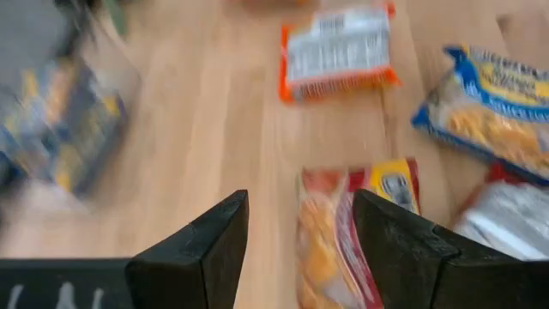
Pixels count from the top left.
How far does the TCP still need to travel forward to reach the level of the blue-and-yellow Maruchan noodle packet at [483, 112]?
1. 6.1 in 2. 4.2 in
1.
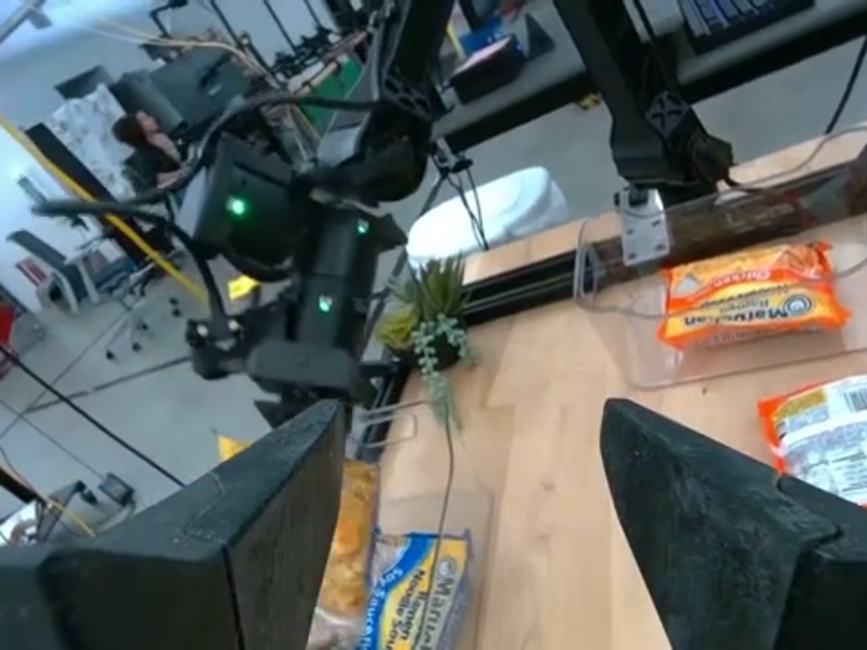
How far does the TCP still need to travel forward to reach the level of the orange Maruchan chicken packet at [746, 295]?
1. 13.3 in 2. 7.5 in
1.
